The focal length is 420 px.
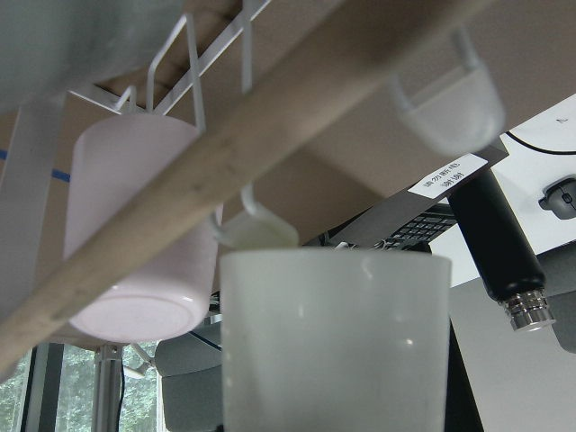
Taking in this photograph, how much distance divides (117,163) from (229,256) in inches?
3.68

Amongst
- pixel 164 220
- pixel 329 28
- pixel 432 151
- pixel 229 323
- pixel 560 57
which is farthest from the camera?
pixel 432 151

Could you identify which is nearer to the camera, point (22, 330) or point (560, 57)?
point (22, 330)

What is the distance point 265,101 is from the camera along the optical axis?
68mm

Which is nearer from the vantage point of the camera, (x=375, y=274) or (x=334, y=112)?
(x=334, y=112)

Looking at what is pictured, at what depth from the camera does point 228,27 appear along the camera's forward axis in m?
0.239

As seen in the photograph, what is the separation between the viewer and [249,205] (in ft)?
0.430

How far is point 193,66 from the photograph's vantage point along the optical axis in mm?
246

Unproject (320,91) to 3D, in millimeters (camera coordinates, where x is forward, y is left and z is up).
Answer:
(64, -5, 19)

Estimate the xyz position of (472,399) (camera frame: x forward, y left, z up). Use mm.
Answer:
(376, -166, -167)

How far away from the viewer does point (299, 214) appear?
42.9 cm

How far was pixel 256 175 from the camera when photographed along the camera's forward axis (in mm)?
77

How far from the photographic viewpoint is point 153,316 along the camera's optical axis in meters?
0.163

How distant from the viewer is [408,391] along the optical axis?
98 mm

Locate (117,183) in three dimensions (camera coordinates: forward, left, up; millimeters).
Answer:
(170, 70, 13)

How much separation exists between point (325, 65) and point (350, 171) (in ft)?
1.062

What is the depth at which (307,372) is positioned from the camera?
0.093m

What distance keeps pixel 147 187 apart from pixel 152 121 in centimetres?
11.3

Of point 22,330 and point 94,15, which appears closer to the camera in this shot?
point 94,15

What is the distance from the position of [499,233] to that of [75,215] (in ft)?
1.643

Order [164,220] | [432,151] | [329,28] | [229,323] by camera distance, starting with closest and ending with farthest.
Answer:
1. [329,28]
2. [164,220]
3. [229,323]
4. [432,151]

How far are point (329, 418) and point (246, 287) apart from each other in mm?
35
